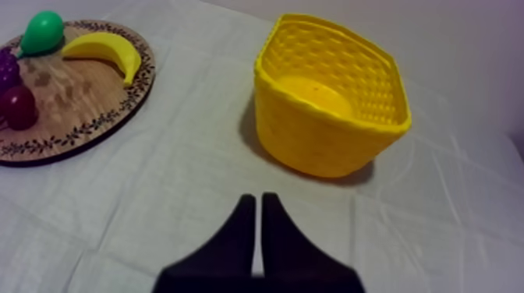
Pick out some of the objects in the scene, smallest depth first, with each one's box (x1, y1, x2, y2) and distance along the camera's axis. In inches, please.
red toy fruit: [0, 86, 38, 130], 9.6 in
round wooden board: [0, 20, 155, 166], 12.3 in
green toy pear: [18, 11, 64, 58], 12.9 in
yellow toy banana: [62, 32, 141, 86], 13.6 in
yellow basket: [255, 14, 411, 178], 18.1 in

